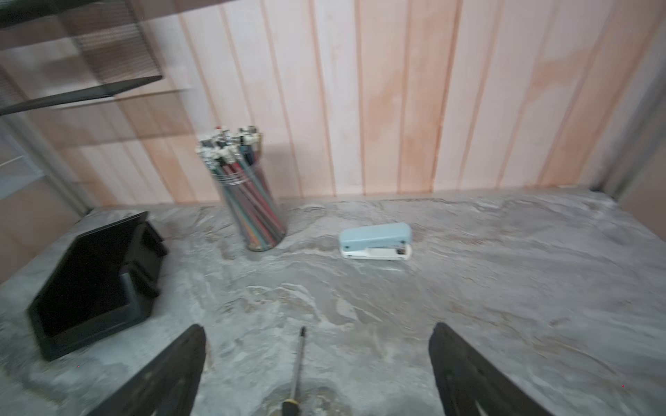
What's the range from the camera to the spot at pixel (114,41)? It's about 410 millimetres away.
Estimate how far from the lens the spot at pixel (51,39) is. It's 427 millimetres away.
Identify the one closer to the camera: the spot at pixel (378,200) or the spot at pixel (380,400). It looks like the spot at pixel (380,400) is nearer.
